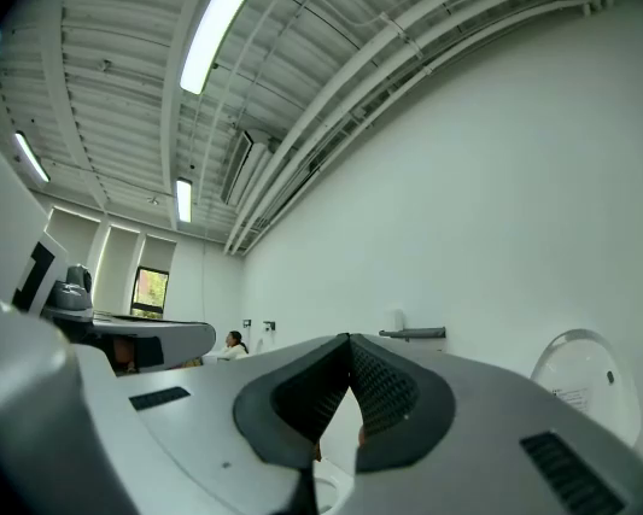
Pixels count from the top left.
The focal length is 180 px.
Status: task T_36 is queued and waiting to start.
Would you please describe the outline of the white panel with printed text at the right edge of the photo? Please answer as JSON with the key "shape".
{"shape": "rounded oval"}
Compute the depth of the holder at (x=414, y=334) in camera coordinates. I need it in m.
0.78 m.
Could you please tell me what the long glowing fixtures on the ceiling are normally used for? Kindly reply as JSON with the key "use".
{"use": "lighting the room"}
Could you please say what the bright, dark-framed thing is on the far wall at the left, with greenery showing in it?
A window
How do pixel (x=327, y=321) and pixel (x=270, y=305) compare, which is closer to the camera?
Pixel (x=327, y=321).
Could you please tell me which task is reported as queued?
The queued task is T_36.
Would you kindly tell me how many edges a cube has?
A cube has twelve edges.
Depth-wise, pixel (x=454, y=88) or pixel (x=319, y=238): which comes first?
Pixel (x=454, y=88).
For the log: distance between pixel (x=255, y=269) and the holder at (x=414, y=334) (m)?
3.32 m.
